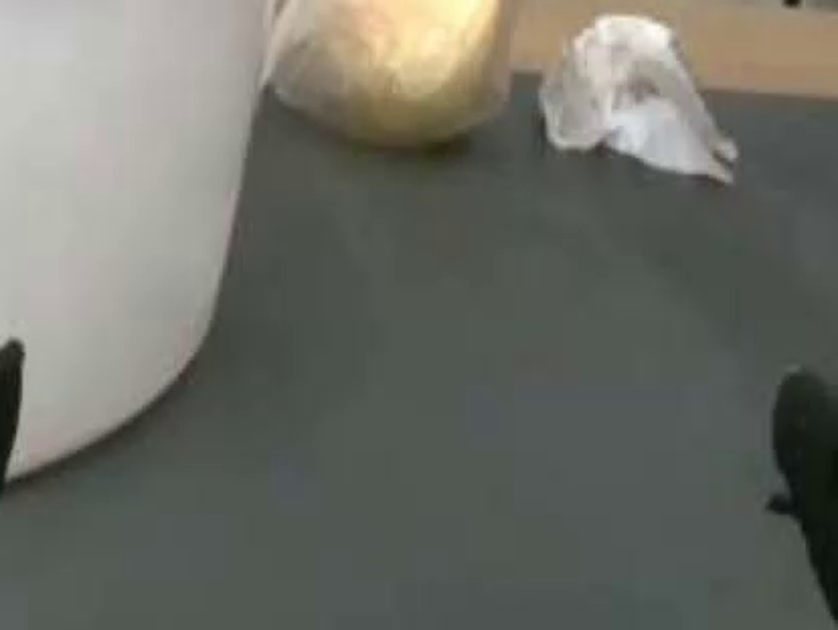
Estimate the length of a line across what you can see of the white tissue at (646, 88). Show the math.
Real size ~ 6.2 cm
Edge pixels: (632, 156), (660, 25)
Size in pixels = sqrt((660 - 632)**2 + (156 - 25)**2) = 134 px
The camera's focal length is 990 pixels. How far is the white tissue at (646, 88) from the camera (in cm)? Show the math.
Depth = focal length * real size / size in pixels = 990 * 6.2 / 134 = 45.8 cm
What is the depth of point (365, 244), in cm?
33.0
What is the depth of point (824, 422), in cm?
11.7
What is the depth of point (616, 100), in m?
0.451
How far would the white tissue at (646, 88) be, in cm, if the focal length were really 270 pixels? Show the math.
Depth = focal length * real size / size in pixels = 270 * 6.2 / 134 = 12.5 cm
